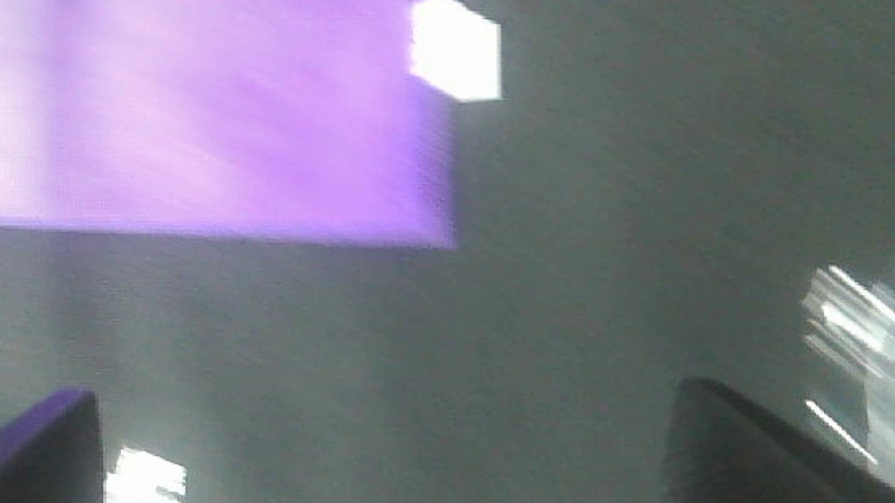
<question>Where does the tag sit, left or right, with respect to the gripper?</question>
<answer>Right.</answer>
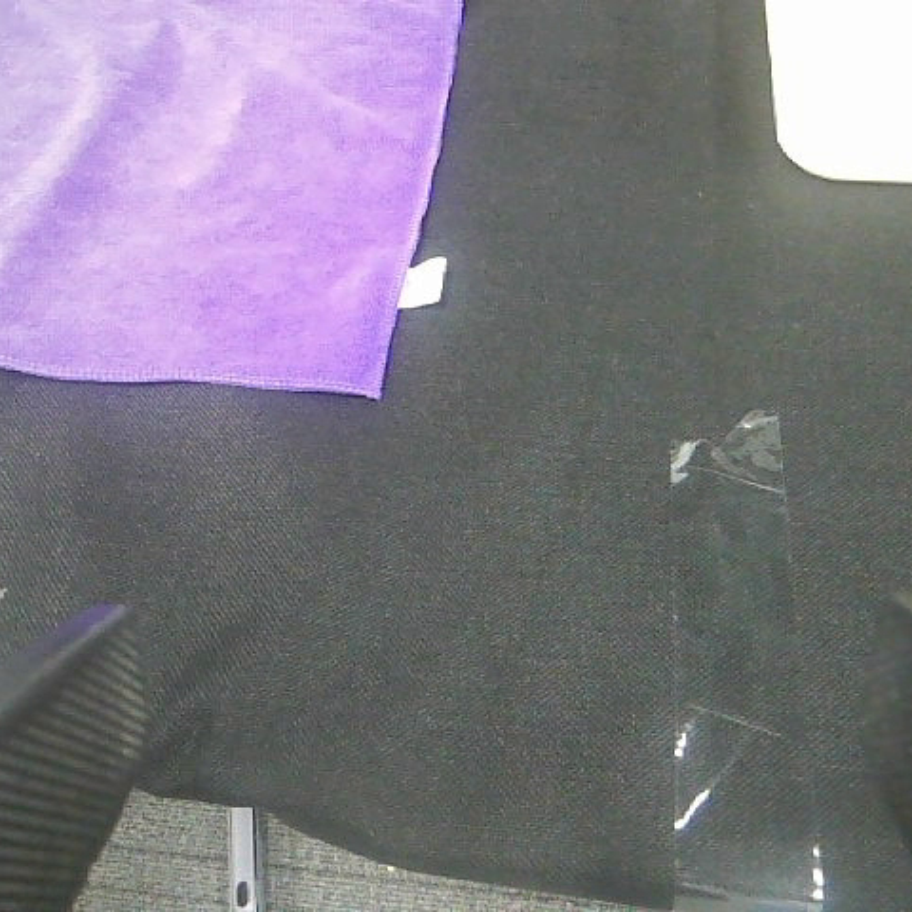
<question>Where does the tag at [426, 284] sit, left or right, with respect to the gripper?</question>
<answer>Left.</answer>
